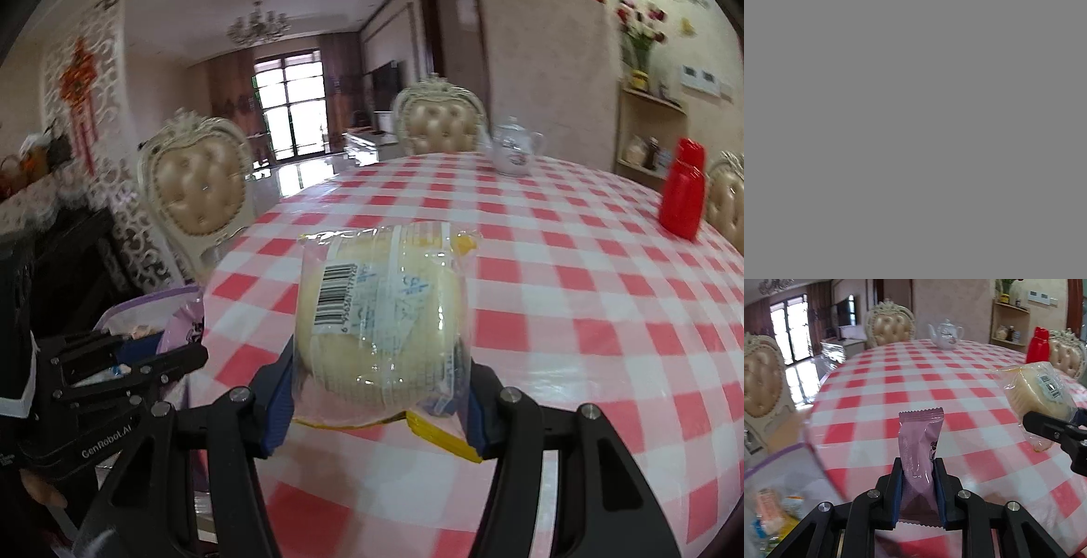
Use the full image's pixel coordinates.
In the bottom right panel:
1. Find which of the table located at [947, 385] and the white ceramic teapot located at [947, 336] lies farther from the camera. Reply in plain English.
Depth comparison of the table located at [947, 385] and the white ceramic teapot located at [947, 336]: the farther is the white ceramic teapot.
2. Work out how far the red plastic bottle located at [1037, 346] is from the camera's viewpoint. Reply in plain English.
From the viewpoint of this photo, the red plastic bottle located at [1037, 346] is 0.584 m away.
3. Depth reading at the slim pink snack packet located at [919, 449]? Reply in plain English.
Along the camera's viewing axis, the slim pink snack packet located at [919, 449] is 0.110 m out.
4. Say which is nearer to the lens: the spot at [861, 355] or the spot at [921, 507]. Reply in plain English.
Of the spot at [861, 355] and the spot at [921, 507], the one in front from the camera's view is the spot at [921, 507].
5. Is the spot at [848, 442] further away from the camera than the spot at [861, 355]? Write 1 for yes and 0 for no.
0
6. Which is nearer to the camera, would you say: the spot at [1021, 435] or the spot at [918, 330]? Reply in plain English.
In this photo, of the spot at [1021, 435] and the spot at [918, 330], the one closer to the camera is the spot at [1021, 435].
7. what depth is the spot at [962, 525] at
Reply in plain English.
Measured from the camera, the spot at [962, 525] is 0.061 m away.
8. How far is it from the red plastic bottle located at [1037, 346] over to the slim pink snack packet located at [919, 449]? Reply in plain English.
The red plastic bottle located at [1037, 346] and the slim pink snack packet located at [919, 449] sit about 0.850 m from each other.
